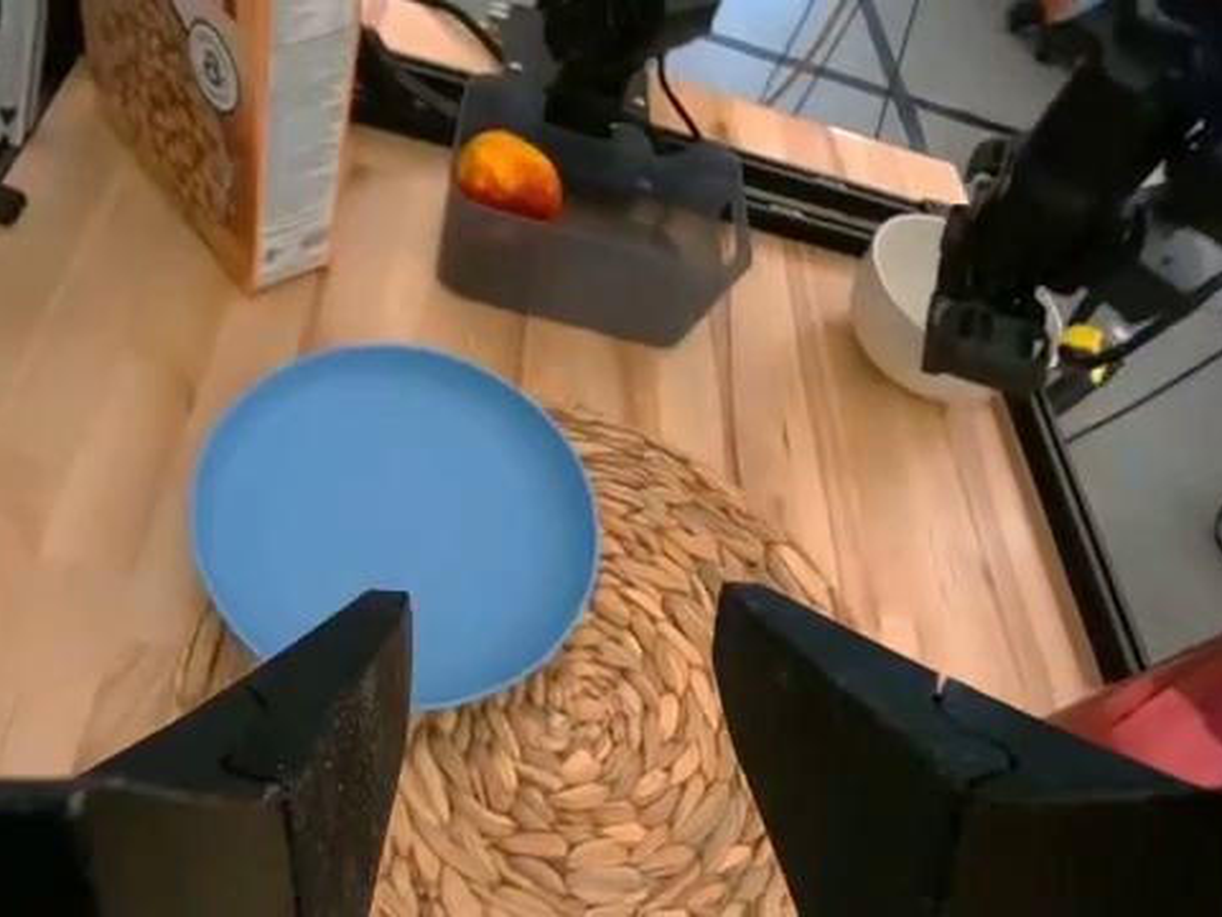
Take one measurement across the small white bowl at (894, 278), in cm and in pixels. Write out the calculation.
Real size: about 13.5 cm
Opposite edges: (884, 225), (934, 402)
Size in pixels = sqrt((934 - 884)^2 + (402 - 225)^2) = 184 px
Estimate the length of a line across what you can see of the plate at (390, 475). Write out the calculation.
Real size: about 19.7 cm
Opposite edges: (201, 456), (591, 583)
Size in pixels = sqrt((591 - 201)^2 + (583 - 456)^2) = 410 px
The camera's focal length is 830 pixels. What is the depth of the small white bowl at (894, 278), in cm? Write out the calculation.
Depth = focal length * real size / size in pixels = 830 * 13.5 / 184 = 60.9 cm
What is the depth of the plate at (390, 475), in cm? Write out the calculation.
Depth = focal length * real size / size in pixels = 830 * 19.7 / 410 = 39.9 cm
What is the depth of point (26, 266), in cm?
47.1
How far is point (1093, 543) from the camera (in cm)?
56.3
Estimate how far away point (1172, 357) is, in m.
2.333
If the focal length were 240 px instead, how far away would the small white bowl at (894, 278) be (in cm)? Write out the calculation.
Depth = focal length * real size / size in pixels = 240 * 13.5 / 184 = 17.6 cm
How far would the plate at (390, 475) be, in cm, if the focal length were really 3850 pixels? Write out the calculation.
Depth = focal length * real size / size in pixels = 3850 * 19.7 / 410 = 185.0 cm
